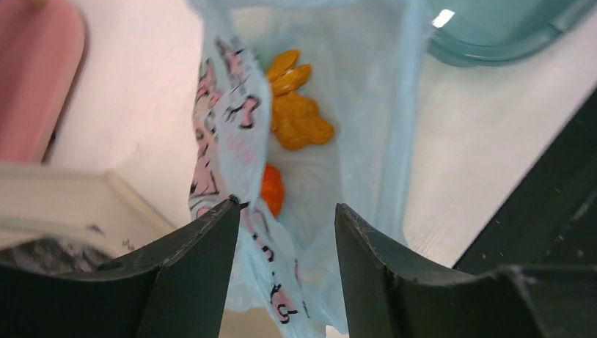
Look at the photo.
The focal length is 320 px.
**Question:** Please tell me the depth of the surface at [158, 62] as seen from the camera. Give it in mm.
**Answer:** 455 millimetres

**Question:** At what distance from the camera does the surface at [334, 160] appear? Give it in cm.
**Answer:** 39.4 centimetres

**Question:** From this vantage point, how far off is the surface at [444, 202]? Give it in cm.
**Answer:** 36.6 centimetres

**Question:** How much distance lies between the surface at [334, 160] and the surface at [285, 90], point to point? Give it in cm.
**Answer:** 10.8 centimetres

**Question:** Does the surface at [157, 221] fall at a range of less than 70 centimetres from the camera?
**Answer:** yep

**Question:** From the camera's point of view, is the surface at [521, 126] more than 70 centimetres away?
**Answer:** nope

